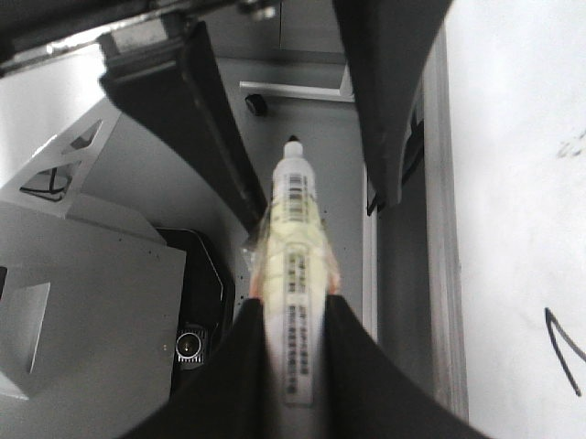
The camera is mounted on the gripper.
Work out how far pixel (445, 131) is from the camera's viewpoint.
Pixel (445, 131) sits about 321 mm away.

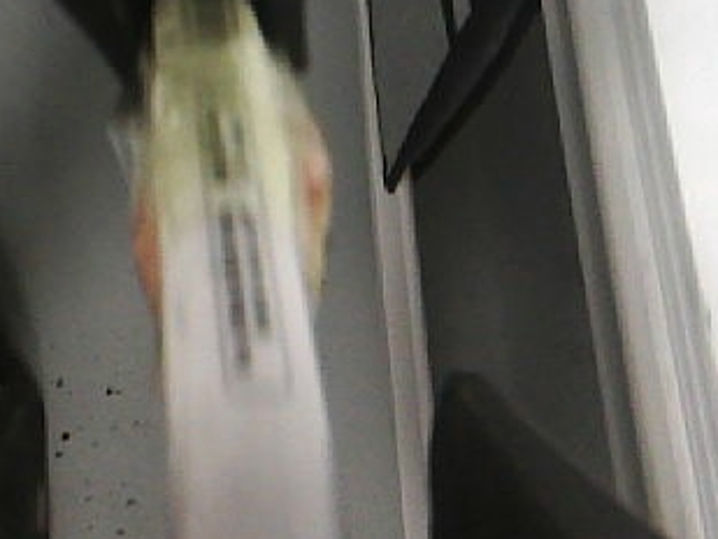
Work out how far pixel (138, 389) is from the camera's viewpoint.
Pixel (138, 389) sits about 1059 mm away.

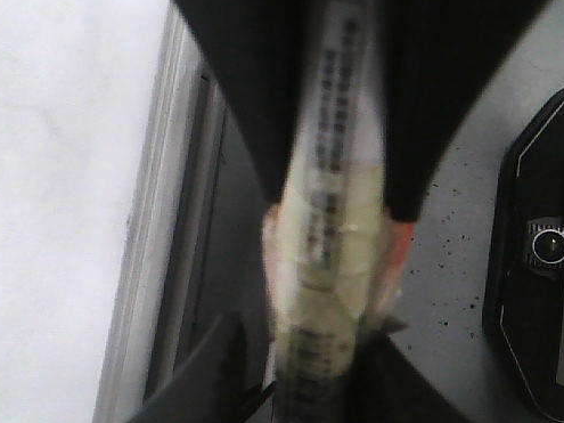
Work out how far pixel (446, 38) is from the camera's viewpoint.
Pixel (446, 38) sits about 60 mm away.

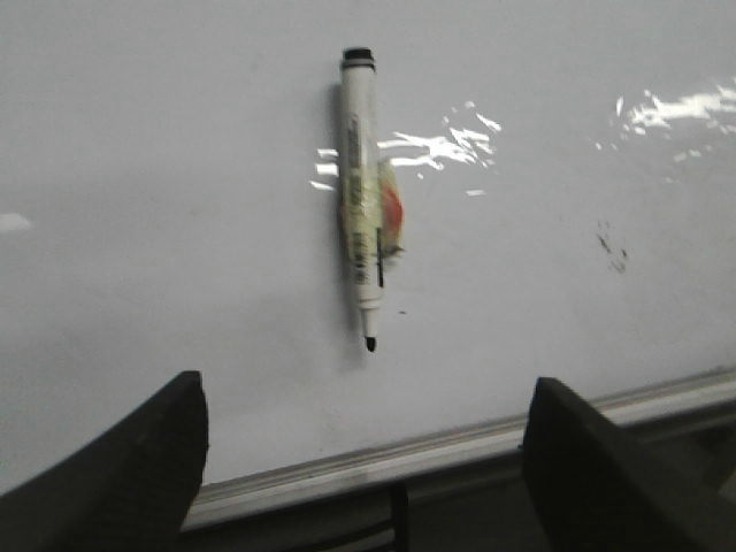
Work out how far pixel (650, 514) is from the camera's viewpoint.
Pixel (650, 514) sits about 71 mm away.

